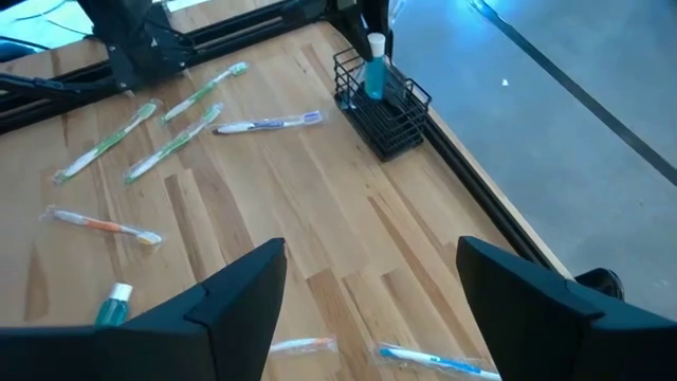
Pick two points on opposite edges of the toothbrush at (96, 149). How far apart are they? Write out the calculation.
True span ≈ 20.8 cm
Endpoints: (54, 182), (159, 102)
Apparent span = √((159 - 54)² + (182 - 102)²) = 132 px
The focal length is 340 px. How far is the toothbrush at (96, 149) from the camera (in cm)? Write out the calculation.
Depth = focal length · true span / apparent span = 340 · 20.8 / 132 = 53.6 cm
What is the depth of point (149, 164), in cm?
55.2
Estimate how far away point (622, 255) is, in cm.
132.9
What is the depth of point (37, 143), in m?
0.579
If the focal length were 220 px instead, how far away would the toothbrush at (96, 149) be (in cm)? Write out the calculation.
Depth = focal length · true span / apparent span = 220 · 20.8 / 132 = 34.7 cm
